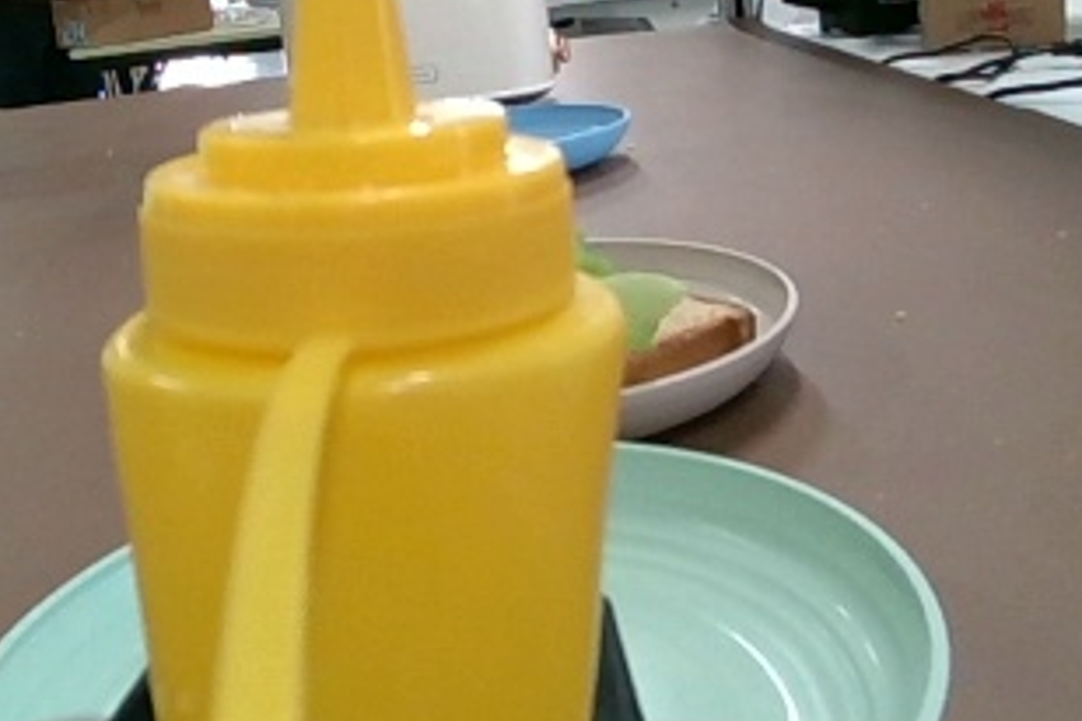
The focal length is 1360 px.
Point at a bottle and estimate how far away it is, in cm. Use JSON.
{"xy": [365, 554], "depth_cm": 9.5}
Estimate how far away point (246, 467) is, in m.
0.09
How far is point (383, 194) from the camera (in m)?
0.10
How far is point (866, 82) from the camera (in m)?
1.11
